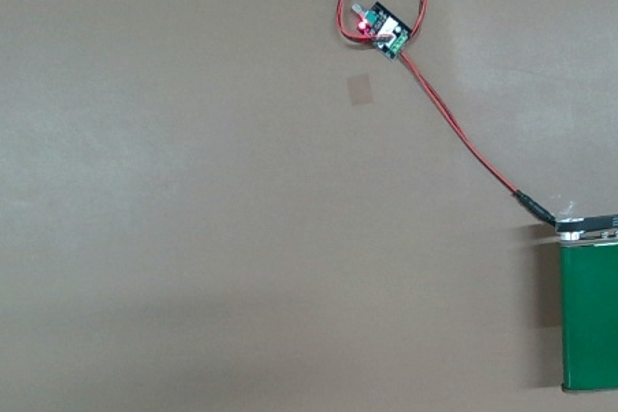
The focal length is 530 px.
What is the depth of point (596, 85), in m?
0.55
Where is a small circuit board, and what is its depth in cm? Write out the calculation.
Location: (377, 21)
Endpoints: (355, 4), (403, 46)
Size in pixels = √((403 - 355)² + (46 - 4)²) = 64 px
Actual size ≈ 6.5 cm
Depth = focal length · actual size / size in pixels = 530 · 6.5 / 64 = 53.8 cm
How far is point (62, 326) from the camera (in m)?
0.60
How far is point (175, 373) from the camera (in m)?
0.61
